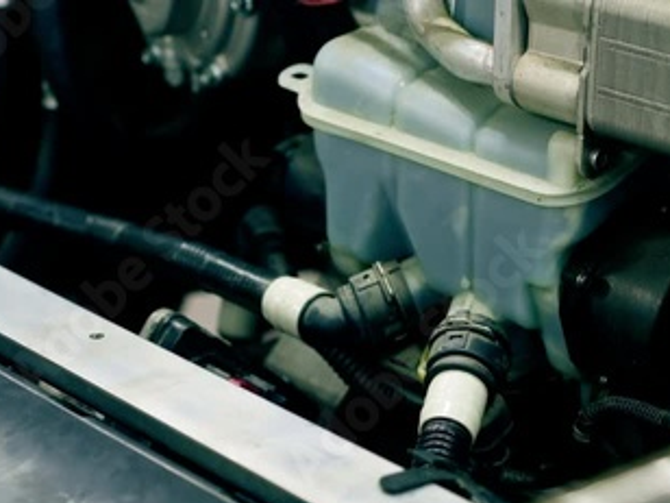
Find the true width of the white hose fitting at x=455, y=399.
a) 0.01 m
b) 0.02 m
c) 0.04 m
Answer: c
Is the hose connector at x=351, y=308 more than 0.02 m in width?
a) No
b) Yes
Answer: b
distance from camera to the plastic engine component at x=451, y=179?
a) 0.84 m
b) 0.52 m
c) 1.33 m
d) 2.12 m
Answer: c
Straight-line distance, the white hose fitting at x=455, y=399 to the hose connector at x=351, y=308?
a) 0.14 m
b) 0.10 m
Answer: a
Estimate the real-world distance between the plastic engine component at x=451, y=179 and the dark engine part at x=634, y=308.
a) 0.29 m
b) 0.15 m
Answer: b
What's the camera's distance to the dark engine part at x=634, y=308?
a) 1.27 m
b) 0.29 m
c) 0.60 m
d) 0.14 m
Answer: a
